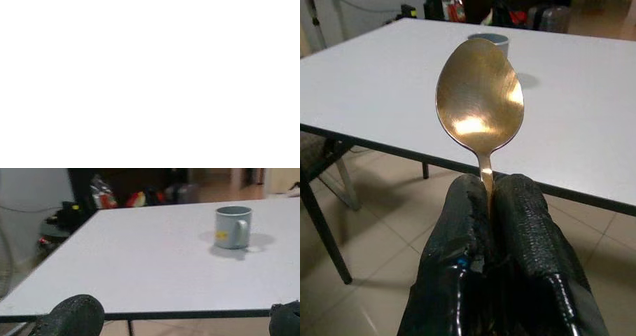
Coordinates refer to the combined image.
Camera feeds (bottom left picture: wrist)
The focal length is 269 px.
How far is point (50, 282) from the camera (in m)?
0.510
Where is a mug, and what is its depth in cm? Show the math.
Location: (234, 226)
Opposite edges: (215, 226), (250, 228)
Size in pixels = sqrt((250 - 215)^2 + (228 - 226)^2) = 35 px
Actual size: about 6.6 cm
Distance = focal length * actual size / size in pixels = 269 * 6.6 / 35 = 50.7 cm
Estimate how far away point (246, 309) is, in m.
0.374
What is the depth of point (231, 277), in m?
0.457
